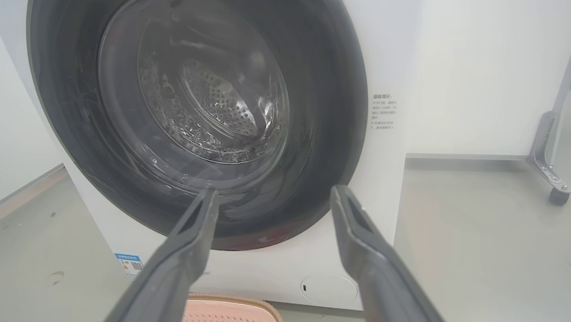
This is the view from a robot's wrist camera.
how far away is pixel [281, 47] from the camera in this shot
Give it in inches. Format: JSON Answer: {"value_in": 12.7}
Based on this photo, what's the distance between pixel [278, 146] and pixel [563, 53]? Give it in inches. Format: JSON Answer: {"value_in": 33.3}
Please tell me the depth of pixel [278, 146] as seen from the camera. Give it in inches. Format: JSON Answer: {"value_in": 17.3}
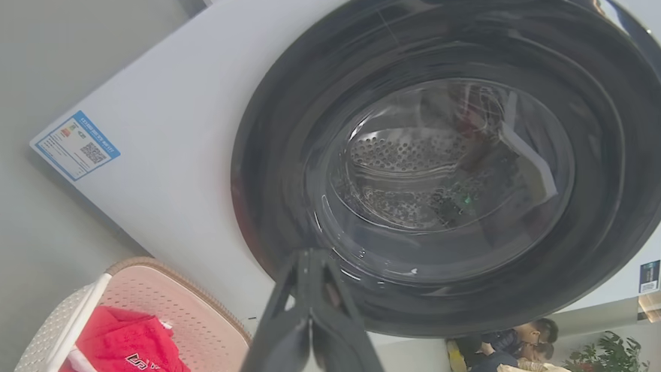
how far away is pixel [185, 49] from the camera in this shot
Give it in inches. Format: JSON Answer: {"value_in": 15.1}
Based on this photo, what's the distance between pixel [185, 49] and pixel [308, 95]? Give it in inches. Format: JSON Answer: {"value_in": 5.3}
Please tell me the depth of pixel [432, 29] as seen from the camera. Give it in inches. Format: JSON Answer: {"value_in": 13.1}
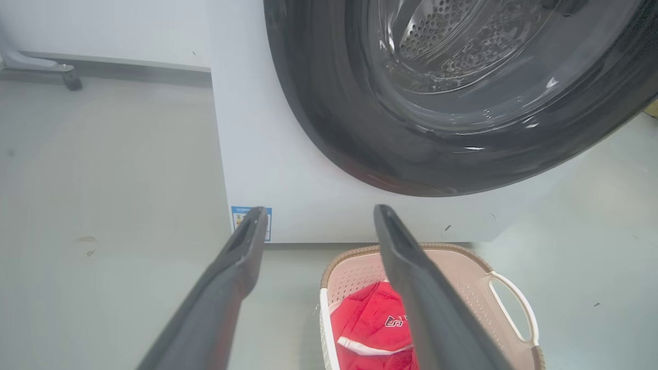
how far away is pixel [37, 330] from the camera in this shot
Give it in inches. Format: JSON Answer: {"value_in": 14.9}
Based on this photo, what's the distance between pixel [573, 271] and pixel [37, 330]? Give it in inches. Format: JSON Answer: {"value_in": 44.1}
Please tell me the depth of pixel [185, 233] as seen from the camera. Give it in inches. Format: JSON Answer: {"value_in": 21.7}
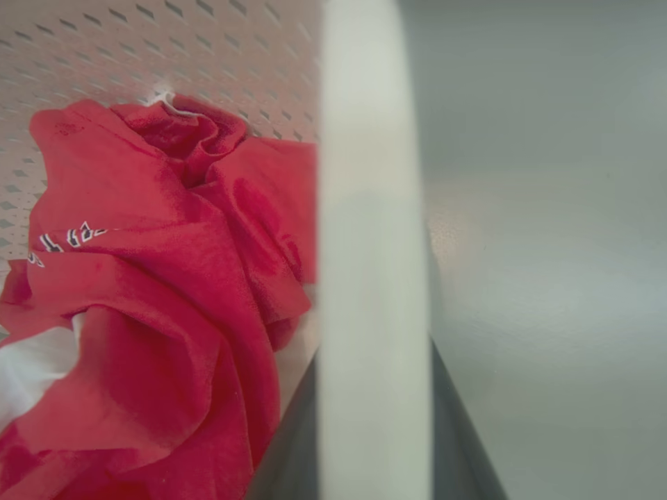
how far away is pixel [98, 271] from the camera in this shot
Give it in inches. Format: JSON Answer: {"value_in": 5.6}
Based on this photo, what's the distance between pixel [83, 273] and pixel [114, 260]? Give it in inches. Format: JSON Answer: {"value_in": 0.5}
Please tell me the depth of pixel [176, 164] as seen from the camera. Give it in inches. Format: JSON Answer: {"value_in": 6.4}
